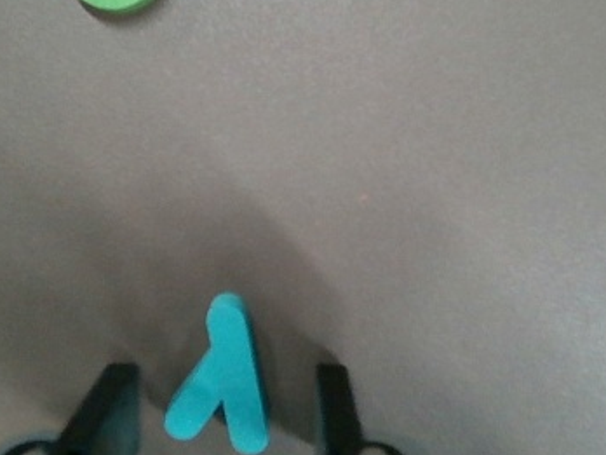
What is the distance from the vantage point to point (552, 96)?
0.497ft

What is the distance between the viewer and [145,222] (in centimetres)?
15.1

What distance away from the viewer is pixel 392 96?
14.9 cm

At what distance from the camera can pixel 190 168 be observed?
150mm

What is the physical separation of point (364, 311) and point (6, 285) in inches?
3.22

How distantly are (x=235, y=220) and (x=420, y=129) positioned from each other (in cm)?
4.6

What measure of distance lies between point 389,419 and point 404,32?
0.089m

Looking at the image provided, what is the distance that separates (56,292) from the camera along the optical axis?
0.502 ft

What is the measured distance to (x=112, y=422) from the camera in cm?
14.0

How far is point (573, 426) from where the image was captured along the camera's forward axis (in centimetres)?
16.7

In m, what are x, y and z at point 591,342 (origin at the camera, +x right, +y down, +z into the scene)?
(0.067, 0.026, 0.163)

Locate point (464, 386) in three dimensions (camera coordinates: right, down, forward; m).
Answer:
(0.037, 0.036, 0.163)

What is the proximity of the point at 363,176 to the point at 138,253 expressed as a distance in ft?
0.176

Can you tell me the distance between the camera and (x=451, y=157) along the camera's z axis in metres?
0.153

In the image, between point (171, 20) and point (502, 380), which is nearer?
point (171, 20)

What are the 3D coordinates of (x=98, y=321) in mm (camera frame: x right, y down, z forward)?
(-47, 21, 155)

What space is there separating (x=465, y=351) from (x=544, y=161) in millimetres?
47

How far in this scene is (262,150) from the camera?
15.0 centimetres

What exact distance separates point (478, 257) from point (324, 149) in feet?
0.142
